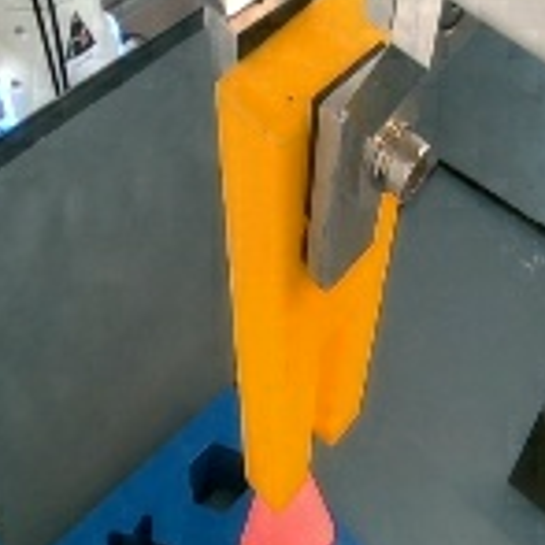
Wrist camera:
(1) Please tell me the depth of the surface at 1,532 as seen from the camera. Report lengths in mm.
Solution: 388 millimetres
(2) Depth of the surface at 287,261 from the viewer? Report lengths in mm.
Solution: 140 millimetres
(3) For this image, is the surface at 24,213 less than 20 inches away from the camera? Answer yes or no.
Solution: yes
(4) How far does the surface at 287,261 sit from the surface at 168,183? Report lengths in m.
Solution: 0.352 metres
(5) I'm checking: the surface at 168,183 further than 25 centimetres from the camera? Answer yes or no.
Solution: yes
